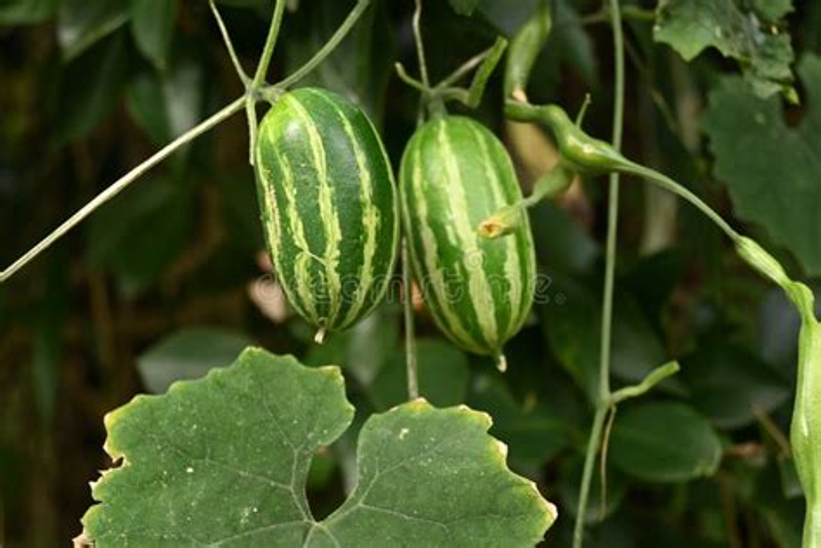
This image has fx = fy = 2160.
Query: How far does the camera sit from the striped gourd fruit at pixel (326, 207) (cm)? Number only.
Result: 55.5
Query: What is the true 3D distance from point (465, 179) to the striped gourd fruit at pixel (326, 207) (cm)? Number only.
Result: 4.7
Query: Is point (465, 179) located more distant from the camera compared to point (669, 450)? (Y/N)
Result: N
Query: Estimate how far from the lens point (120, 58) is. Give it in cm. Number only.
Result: 76.2
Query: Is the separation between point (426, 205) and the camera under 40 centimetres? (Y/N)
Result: N
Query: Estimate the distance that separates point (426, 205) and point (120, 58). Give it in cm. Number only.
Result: 21.6
